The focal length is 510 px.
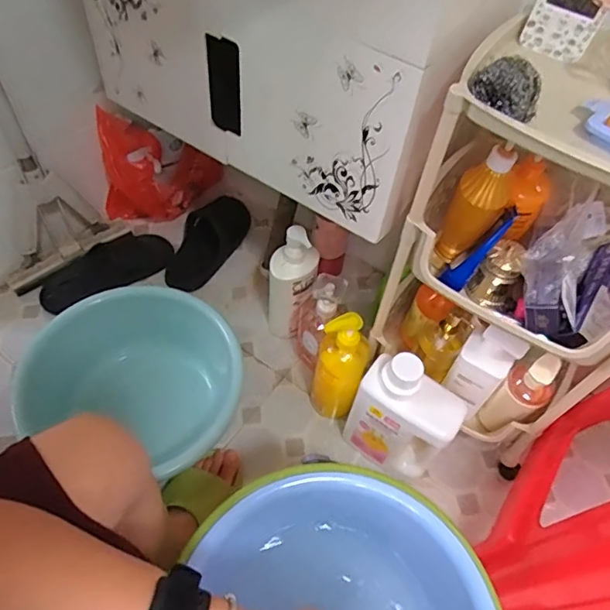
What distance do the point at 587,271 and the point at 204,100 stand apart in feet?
1.945

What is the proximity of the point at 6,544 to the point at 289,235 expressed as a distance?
620 mm

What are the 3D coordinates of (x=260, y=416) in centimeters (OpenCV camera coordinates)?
(-7.9, 19.7, 90.7)

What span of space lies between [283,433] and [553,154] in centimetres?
63.5

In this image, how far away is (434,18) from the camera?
46.3cm

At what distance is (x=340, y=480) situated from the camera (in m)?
0.567

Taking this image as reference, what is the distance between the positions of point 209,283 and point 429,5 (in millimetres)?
745

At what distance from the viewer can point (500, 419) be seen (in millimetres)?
819

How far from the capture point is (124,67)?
0.774 meters

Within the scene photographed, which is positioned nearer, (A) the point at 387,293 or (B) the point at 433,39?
(B) the point at 433,39

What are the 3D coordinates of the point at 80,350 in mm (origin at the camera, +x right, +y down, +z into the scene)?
(-391, 79, 893)

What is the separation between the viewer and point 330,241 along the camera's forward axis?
1036 mm

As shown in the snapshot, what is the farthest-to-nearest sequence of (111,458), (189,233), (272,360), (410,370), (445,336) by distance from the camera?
(189,233) > (272,360) > (445,336) > (410,370) > (111,458)

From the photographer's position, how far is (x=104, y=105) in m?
1.039

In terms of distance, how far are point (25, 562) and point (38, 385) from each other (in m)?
0.654

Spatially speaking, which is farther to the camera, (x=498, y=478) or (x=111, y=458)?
(x=498, y=478)

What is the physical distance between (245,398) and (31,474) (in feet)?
1.802

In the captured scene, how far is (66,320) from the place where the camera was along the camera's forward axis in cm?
88.2

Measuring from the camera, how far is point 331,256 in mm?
1068

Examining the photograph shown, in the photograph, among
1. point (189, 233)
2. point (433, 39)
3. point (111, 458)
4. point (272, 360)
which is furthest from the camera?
point (189, 233)

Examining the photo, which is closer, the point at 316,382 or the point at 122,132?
the point at 316,382

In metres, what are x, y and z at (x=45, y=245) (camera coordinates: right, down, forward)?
(-0.520, -0.120, 1.024)

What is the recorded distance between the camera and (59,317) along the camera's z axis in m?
0.880
